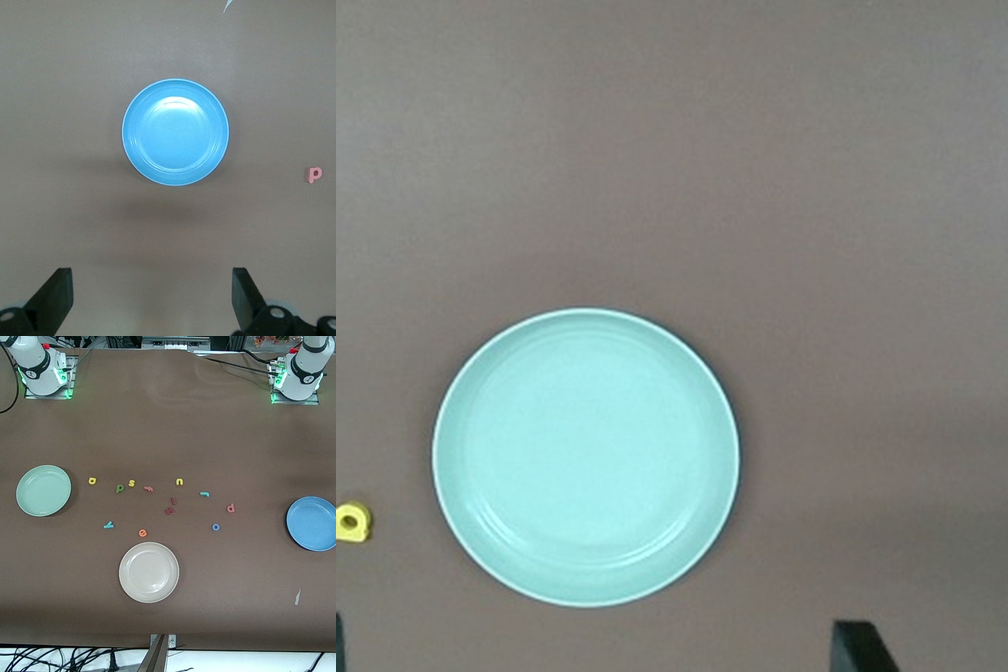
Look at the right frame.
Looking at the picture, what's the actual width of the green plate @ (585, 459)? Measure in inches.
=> From the image, the width of the green plate @ (585, 459) is estimated at 7.8 in.
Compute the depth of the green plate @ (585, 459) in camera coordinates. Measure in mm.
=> Relative to the camera, the green plate @ (585, 459) sits at a depth of 557 mm.
